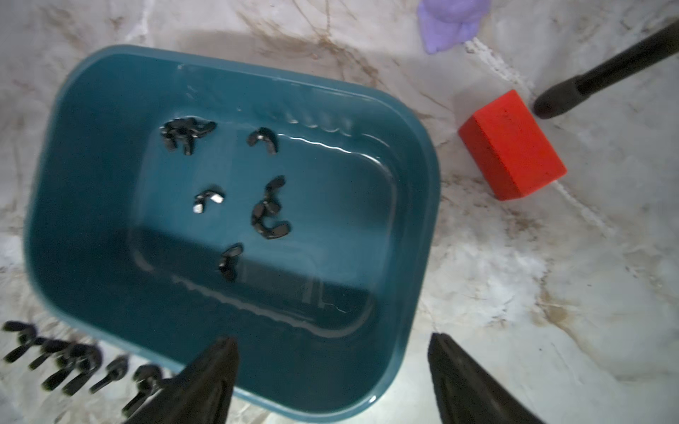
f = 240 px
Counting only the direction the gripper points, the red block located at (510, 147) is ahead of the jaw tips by 8 cm.
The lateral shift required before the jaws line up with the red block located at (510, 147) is 11 cm right.
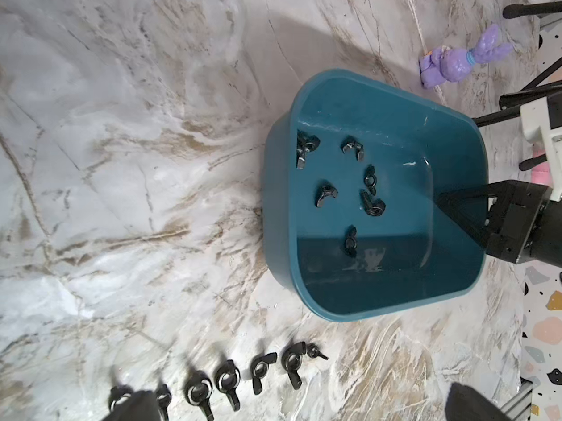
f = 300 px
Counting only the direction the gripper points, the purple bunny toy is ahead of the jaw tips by 31 cm.
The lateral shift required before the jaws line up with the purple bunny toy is 17 cm right.
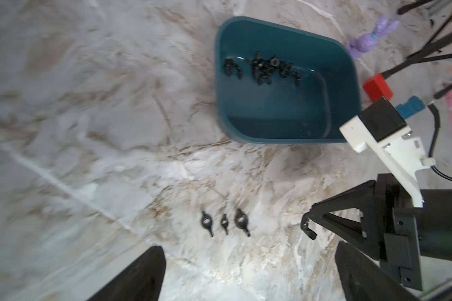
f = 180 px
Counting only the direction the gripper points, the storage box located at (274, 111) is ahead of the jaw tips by 24 cm.
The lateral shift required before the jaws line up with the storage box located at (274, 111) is 4 cm right.
